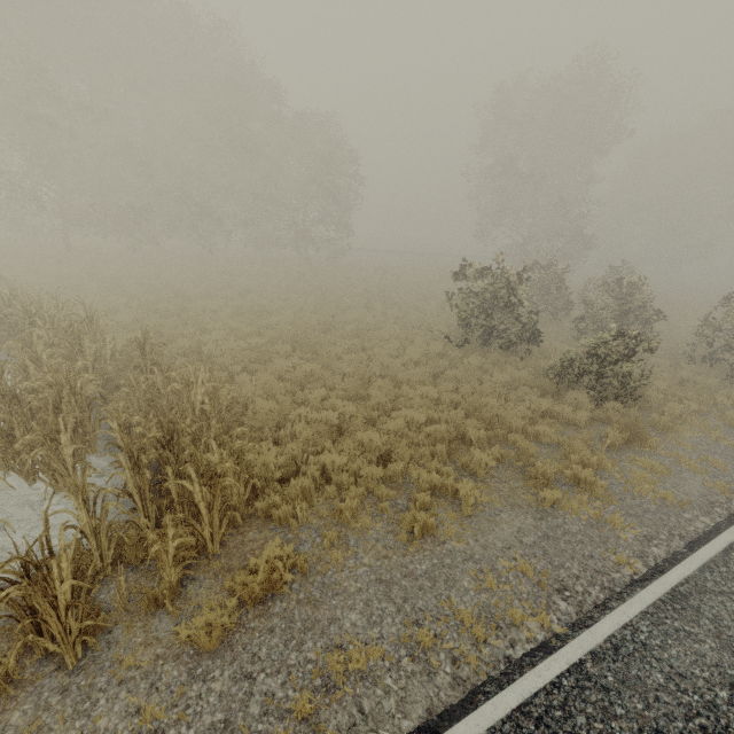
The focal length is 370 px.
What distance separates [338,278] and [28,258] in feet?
66.0

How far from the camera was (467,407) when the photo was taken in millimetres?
9914

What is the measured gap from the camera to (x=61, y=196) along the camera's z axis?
24703mm

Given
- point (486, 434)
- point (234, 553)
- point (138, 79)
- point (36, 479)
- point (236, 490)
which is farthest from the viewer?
point (138, 79)

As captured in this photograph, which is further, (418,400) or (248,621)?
(418,400)

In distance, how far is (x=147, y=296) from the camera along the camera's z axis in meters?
17.4

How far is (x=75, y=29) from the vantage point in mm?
20969

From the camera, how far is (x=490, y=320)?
45.0 feet

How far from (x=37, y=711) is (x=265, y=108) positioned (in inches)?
1362

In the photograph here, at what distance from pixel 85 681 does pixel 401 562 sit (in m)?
3.78

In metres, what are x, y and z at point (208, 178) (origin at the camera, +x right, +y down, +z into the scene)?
(-12.47, -14.81, 28.81)

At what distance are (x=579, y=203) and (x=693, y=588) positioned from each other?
32592mm

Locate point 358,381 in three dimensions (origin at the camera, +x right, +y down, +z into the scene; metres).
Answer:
(-0.26, 0.43, 11.10)

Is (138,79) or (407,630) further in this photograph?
(138,79)

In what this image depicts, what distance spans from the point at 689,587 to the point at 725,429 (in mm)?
7791

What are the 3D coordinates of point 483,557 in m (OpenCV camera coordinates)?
(1.78, 2.92, 5.61)

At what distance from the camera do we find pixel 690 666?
4219mm

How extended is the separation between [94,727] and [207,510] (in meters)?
2.03

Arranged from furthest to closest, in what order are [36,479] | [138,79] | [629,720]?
[138,79], [36,479], [629,720]

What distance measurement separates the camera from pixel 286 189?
1276 inches

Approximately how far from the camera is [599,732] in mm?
3588

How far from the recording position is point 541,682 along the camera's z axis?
397 centimetres

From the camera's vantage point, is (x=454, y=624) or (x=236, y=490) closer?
(x=454, y=624)
